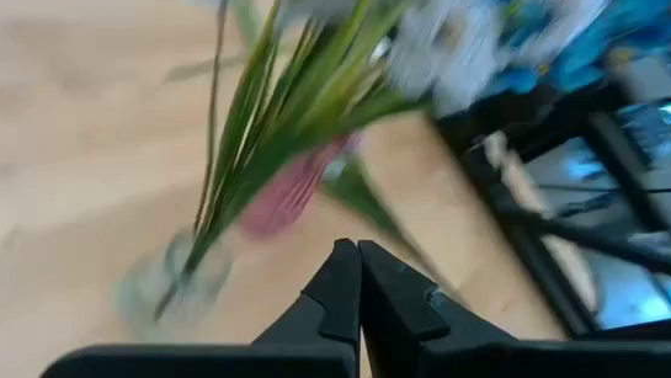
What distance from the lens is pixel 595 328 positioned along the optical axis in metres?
0.679

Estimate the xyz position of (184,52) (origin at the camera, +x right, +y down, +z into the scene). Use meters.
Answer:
(-0.164, -0.148, 0.424)

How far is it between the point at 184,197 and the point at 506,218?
521 millimetres

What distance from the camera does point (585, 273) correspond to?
76.4 centimetres

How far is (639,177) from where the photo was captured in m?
1.182

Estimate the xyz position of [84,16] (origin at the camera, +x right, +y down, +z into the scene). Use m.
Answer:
(-0.242, -0.166, 0.369)

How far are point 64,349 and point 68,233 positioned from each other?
0.083 m

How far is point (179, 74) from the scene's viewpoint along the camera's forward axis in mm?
408

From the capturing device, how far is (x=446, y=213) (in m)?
0.588

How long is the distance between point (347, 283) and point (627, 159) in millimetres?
1387

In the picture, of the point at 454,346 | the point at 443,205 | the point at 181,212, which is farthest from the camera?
the point at 443,205

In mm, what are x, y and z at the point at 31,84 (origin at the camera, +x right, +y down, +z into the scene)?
(-251, -87, 315)

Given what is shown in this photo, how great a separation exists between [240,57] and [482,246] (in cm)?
43.3

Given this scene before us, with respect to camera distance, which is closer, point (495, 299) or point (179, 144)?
point (179, 144)

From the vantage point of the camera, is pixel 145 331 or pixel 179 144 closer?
pixel 145 331

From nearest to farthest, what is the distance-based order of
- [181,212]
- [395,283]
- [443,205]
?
[395,283] → [181,212] → [443,205]

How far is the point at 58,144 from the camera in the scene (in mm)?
309

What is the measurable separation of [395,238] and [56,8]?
1.408ft

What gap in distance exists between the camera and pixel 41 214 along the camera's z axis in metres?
0.282

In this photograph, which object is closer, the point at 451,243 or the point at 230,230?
the point at 230,230

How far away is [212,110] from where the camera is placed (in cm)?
41.4

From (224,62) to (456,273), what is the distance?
39.8 cm

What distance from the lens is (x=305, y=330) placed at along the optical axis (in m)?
0.060
